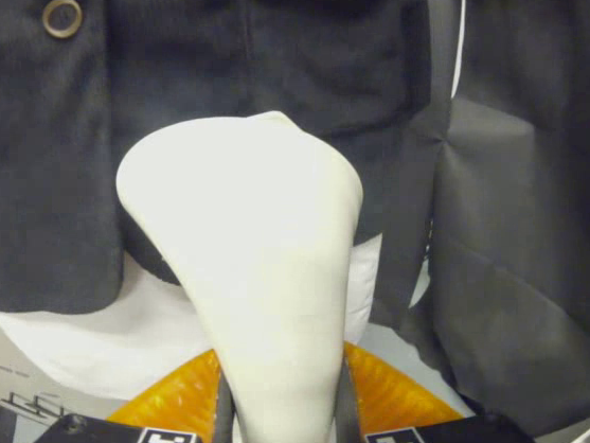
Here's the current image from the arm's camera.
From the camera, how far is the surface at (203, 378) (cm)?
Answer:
11.0 centimeters.
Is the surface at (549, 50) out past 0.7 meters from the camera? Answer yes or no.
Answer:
no
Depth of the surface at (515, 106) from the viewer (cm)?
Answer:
About 53.3 centimeters.
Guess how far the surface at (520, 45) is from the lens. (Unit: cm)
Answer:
It's 41.2 centimeters away.
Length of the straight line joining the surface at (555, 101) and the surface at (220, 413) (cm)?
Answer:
Around 68.0 centimeters.
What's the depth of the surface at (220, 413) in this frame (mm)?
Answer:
Its depth is about 89 millimeters.
